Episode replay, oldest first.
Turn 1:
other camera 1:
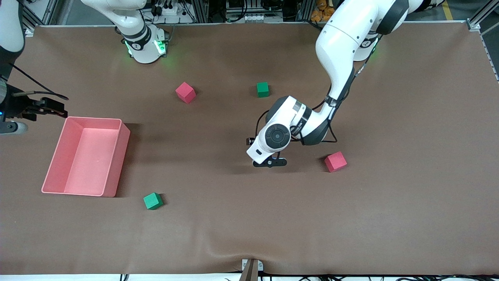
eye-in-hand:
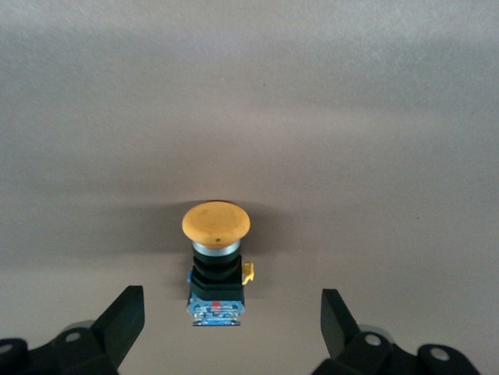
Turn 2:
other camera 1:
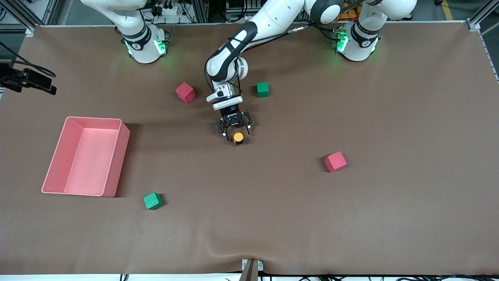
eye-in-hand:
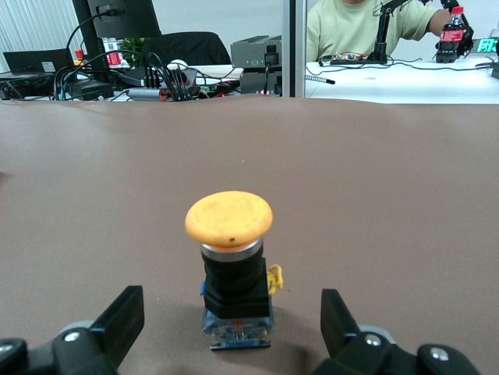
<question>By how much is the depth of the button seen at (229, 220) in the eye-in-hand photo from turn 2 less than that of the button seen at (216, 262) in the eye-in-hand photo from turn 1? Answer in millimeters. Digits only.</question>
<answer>50</answer>
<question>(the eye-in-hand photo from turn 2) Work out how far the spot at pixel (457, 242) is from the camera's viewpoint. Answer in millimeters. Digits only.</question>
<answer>219</answer>
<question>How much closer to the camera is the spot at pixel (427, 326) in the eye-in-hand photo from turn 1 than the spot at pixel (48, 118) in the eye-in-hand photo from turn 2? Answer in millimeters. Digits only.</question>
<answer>373</answer>
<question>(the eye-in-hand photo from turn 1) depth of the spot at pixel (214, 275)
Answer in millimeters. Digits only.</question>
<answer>181</answer>
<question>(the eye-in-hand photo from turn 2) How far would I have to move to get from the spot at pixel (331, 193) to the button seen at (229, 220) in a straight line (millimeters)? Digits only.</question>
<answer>186</answer>
